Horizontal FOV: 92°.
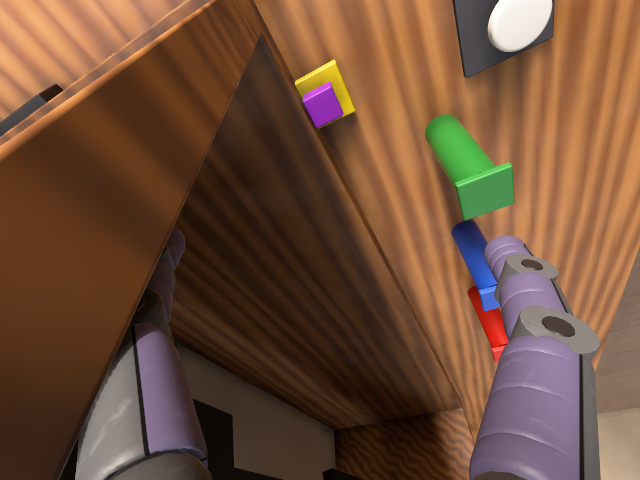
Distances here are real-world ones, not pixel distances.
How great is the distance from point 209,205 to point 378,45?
28.5 cm

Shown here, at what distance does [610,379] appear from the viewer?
3.650m

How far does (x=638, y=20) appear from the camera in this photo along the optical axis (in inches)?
12.74

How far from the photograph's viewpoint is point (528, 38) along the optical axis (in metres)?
0.295

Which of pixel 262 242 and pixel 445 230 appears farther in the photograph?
pixel 445 230

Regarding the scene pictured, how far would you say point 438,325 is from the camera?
0.757m

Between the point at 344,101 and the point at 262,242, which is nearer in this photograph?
the point at 344,101

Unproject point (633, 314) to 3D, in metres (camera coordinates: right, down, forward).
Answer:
(2.645, 0.629, 2.602)

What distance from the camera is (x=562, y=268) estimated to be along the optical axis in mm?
615

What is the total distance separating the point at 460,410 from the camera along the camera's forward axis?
42.69 inches

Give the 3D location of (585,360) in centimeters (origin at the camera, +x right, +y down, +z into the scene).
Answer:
(6.2, 2.8, 7.2)

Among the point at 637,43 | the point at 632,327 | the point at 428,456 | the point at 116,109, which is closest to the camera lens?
the point at 116,109

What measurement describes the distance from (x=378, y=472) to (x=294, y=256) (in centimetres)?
100.2

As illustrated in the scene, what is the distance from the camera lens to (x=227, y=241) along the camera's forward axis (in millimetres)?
476

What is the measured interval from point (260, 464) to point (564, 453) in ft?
3.097

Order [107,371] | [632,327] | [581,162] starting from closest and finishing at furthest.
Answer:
[107,371], [581,162], [632,327]

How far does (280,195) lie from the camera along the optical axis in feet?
1.371

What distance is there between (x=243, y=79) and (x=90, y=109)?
266mm

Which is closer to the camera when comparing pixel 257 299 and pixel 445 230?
pixel 445 230

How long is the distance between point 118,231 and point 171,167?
0.115ft

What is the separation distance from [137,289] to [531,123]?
48.3 cm

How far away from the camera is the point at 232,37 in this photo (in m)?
0.207

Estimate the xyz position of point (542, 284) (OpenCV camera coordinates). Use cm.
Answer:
(7.1, 1.4, 9.8)
